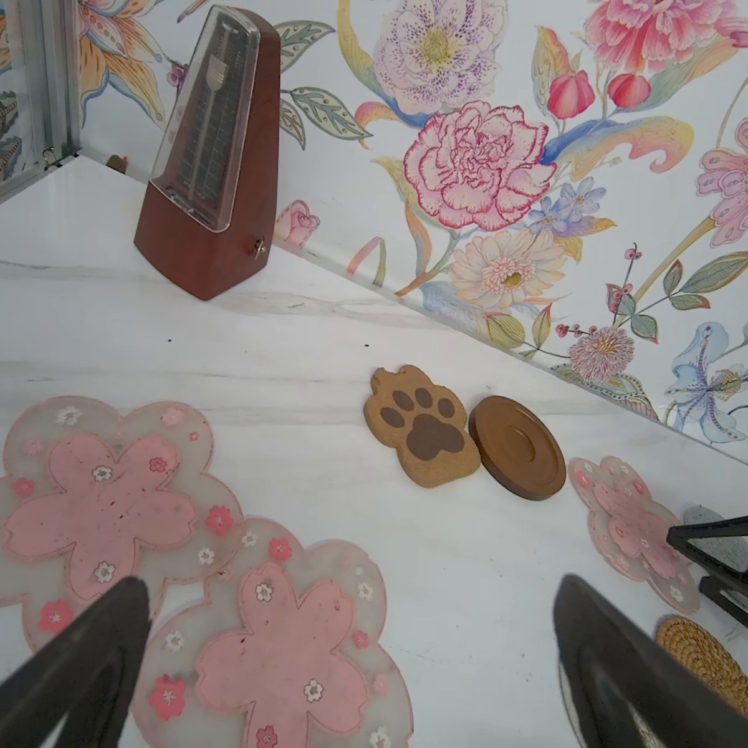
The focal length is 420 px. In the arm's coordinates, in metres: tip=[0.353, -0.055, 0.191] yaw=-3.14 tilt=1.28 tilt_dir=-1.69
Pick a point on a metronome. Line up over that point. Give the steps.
Metronome: at (206, 222)
Where the gripper would land: (211, 724)
Gap right in the image ≈ -0.084 m
Gap up in the image ≈ 0.301 m
Image right, in the arm's axes = (cos(yaw), sin(yaw)) = (cos(-3.14), sin(-3.14)) = (-1.000, -0.002)
Image up, in the arm's axes = (-sin(yaw), cos(yaw)) = (0.002, -1.000)
Move = gap right × image right + gap up × image up = -0.084 × (-1.000, -0.002) + 0.301 × (0.002, -1.000) = (0.085, -0.301) m
Target = tip + move = (0.353, -0.055) + (0.085, -0.301) = (0.438, -0.356) m
Distance to move = √(0.085² + (-0.301)²) = 0.313 m
Lined up before the move (within 0.02 m)? 0.313 ≥ 0.02, so no
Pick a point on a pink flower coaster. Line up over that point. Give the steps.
Pink flower coaster: at (106, 505)
Where the gripper would land: (211, 724)
Gap right in the image ≈ -0.084 m
Gap up in the image ≈ 0.093 m
Image right, in the arm's axes = (cos(yaw), sin(yaw)) = (cos(-3.14), sin(-3.14)) = (-1.000, -0.002)
Image up, in the arm's axes = (-sin(yaw), cos(yaw)) = (0.002, -1.000)
Move = gap right × image right + gap up × image up = -0.084 × (-1.000, -0.002) + 0.093 × (0.002, -1.000) = (0.084, -0.093) m
Target = tip + move = (0.353, -0.055) + (0.084, -0.093) = (0.437, -0.148) m
Distance to move = √(0.084² + (-0.093)²) = 0.125 m
Lined up before the move (within 0.02 m)? 0.125 ≥ 0.02, so no
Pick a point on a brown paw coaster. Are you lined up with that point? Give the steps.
Brown paw coaster: at (414, 411)
Where the gripper would land: (211, 724)
Gap right in the image ≈ 0.140 m
Gap up in the image ≈ 0.225 m
Image right, in the arm's axes = (cos(yaw), sin(yaw)) = (cos(-3.14), sin(-3.14)) = (-1.000, -0.002)
Image up, in the arm's axes = (-sin(yaw), cos(yaw)) = (0.002, -1.000)
Move = gap right × image right + gap up × image up = 0.140 × (-1.000, -0.002) + 0.225 × (0.002, -1.000) = (-0.140, -0.225) m
Target = tip + move = (0.353, -0.055) + (-0.140, -0.225) = (0.213, -0.280) m
Distance to move = √((-0.140)² + (-0.225)²) = 0.265 m
Lined up (within 0.02 m)? 0.265 ≥ 0.02, so no
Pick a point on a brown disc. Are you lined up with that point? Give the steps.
Brown disc: at (517, 445)
Where the gripper would land: (211, 724)
Gap right in the image ≈ 0.259 m
Gap up in the image ≈ 0.219 m
Image right, in the arm's axes = (cos(yaw), sin(yaw)) = (cos(-3.14), sin(-3.14)) = (-1.000, -0.002)
Image up, in the arm's axes = (-sin(yaw), cos(yaw)) = (0.002, -1.000)
Move = gap right × image right + gap up × image up = 0.259 × (-1.000, -0.002) + 0.219 × (0.002, -1.000) = (-0.259, -0.220) m
Target = tip + move = (0.353, -0.055) + (-0.259, -0.220) = (0.094, -0.275) m
Distance to move = √((-0.259)² + (-0.220)²) = 0.340 m
Lined up (within 0.02 m)? 0.340 ≥ 0.02, so no
